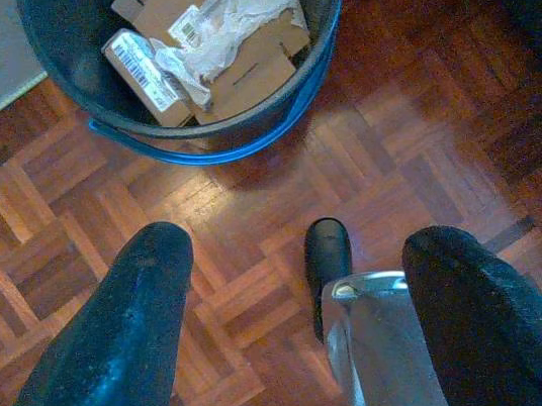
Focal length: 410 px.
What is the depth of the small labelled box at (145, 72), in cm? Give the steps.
Real size: about 12.5 cm
Edges: (115, 35), (185, 121)
Size in the image = sqrt((185 - 115)^2 + (121 - 35)^2) = 111 px
Distance = focal length * real size / size in the image = 410 * 12.5 / 111 = 46.2 cm
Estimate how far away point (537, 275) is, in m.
0.610
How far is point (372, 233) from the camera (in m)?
0.623
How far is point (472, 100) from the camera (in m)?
0.607
